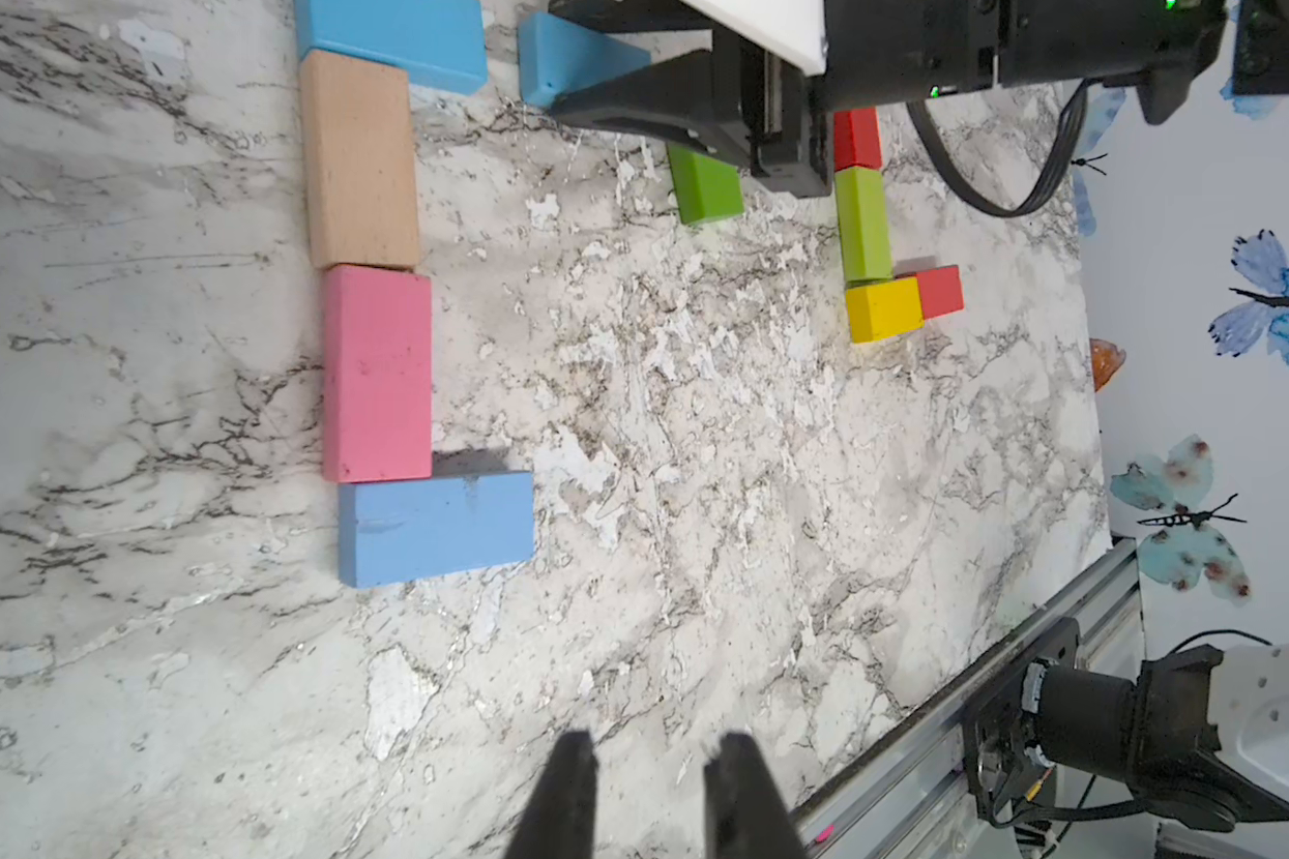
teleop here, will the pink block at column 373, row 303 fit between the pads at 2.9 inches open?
yes
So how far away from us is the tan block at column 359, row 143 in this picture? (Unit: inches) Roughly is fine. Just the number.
8
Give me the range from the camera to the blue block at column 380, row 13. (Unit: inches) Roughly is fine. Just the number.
9
